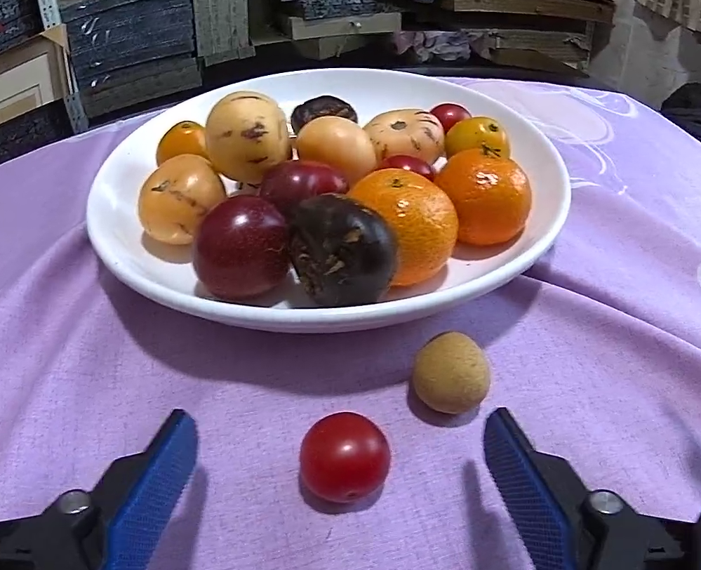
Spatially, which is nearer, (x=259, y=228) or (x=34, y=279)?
(x=259, y=228)

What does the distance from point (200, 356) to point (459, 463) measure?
0.350 ft

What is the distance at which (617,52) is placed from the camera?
4.268 ft

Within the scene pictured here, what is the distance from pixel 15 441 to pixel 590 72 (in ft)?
6.60

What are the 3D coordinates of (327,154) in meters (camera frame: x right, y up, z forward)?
(-0.011, 0.061, 0.194)

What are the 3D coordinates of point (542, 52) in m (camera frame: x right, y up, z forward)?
(0.686, 0.834, 1.277)

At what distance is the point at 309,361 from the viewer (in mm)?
163

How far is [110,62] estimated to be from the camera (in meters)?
1.04

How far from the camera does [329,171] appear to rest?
182 mm

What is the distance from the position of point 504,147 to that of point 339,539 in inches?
7.88

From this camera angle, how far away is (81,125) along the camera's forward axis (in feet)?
3.69

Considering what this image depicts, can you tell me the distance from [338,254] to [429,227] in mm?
41

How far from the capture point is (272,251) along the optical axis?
157 mm

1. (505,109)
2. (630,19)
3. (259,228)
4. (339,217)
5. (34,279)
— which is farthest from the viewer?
(630,19)

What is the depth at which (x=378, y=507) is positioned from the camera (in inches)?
4.81

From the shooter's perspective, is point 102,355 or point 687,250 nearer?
point 102,355

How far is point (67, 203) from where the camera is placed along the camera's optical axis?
0.862 ft
